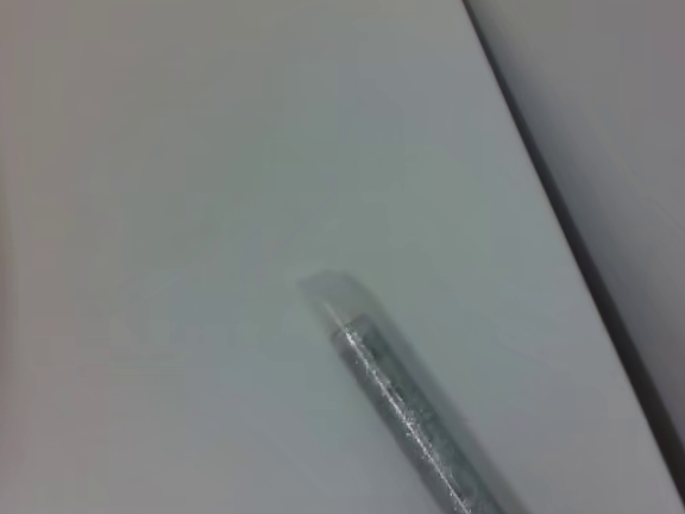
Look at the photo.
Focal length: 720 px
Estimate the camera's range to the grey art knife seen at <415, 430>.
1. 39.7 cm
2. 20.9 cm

2.

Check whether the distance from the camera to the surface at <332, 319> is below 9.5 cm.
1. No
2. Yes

1.

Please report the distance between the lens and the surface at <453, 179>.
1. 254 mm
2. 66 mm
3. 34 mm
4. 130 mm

1.

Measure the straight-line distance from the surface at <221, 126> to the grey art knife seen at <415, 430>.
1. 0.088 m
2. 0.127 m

2.

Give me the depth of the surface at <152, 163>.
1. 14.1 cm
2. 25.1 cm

2.

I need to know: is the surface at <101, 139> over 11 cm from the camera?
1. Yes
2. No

1.

